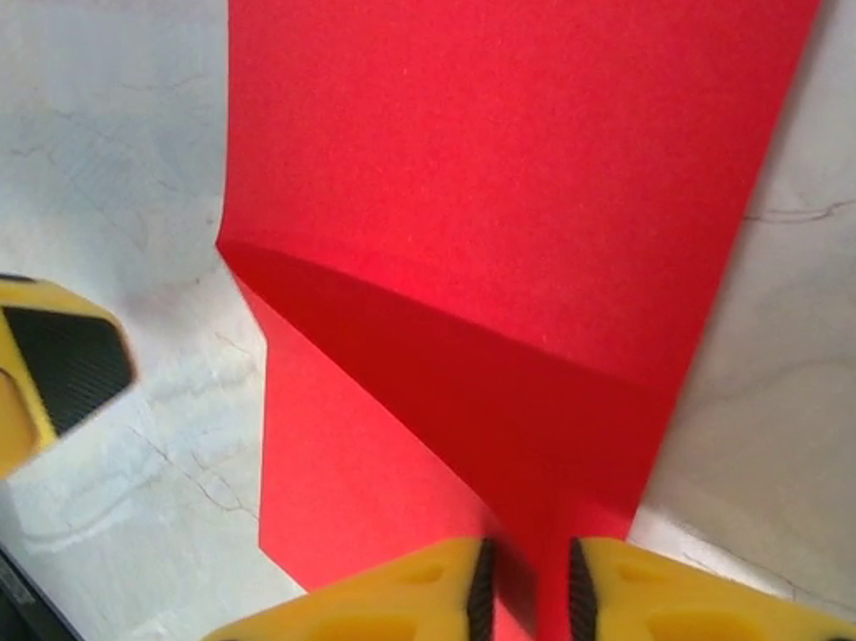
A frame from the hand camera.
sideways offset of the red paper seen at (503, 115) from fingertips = 0.004 meters to the left
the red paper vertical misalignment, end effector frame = 0.056 meters up
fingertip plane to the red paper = 0.036 meters
